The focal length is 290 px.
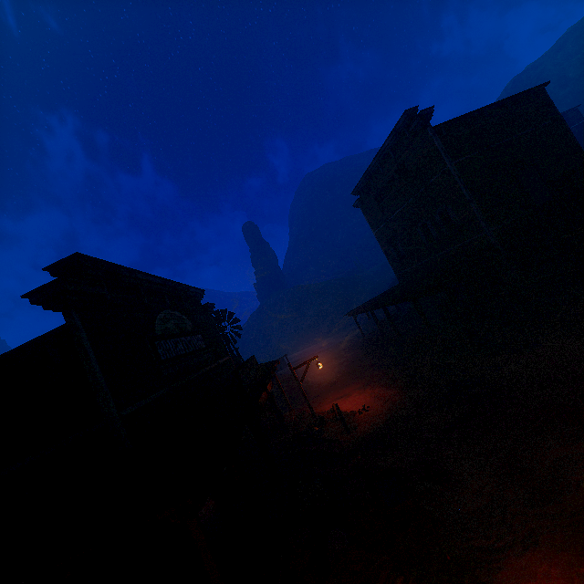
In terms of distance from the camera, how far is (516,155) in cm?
1588

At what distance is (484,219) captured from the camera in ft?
49.0

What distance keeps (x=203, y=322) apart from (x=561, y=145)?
71.8 feet

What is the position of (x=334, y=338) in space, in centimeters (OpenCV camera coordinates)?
(686, 745, 4722)

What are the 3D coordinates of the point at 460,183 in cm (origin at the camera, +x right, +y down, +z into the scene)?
(876, -562, 1519)

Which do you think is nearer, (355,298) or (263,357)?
(355,298)

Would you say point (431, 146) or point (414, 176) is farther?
point (414, 176)

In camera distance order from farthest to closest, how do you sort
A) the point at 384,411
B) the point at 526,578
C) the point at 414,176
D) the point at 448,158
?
the point at 414,176 > the point at 448,158 > the point at 384,411 > the point at 526,578

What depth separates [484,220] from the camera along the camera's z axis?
14914mm

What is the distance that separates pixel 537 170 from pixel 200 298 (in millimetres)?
19679

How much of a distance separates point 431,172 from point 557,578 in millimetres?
16994

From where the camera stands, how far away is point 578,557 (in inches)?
179

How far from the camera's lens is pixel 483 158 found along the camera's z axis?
1558 cm

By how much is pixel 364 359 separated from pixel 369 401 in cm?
926

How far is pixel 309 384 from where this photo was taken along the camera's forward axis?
79.6 ft

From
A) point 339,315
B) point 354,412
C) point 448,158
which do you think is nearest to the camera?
point 354,412

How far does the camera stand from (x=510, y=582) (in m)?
4.63

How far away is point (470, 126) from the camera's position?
51.8ft

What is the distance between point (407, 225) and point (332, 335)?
34.7 metres

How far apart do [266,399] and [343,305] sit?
48.5 m

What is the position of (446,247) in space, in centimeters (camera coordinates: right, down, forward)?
(954, -273, 1802)

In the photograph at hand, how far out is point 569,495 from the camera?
552cm

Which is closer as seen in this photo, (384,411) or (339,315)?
(384,411)
